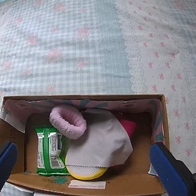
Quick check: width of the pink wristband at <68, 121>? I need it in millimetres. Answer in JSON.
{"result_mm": 75}

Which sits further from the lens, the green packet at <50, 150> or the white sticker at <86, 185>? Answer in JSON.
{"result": "green packet"}

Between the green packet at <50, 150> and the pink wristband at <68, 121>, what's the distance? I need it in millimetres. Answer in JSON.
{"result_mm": 71}

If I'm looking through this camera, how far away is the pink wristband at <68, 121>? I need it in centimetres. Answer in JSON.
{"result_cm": 29.9}

